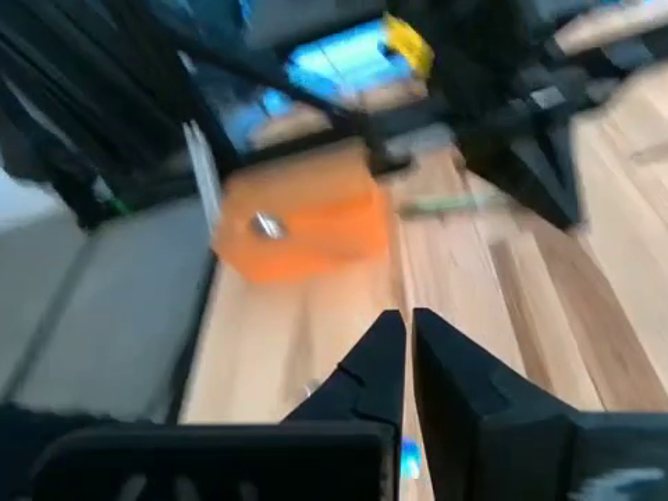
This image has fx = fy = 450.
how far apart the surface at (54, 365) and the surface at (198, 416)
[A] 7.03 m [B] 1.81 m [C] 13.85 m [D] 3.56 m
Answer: B
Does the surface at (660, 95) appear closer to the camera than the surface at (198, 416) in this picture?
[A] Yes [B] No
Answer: B
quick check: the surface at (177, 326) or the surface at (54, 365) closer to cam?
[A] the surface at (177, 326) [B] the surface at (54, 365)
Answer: A
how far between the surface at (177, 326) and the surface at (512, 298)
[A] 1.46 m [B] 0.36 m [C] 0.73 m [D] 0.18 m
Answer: B
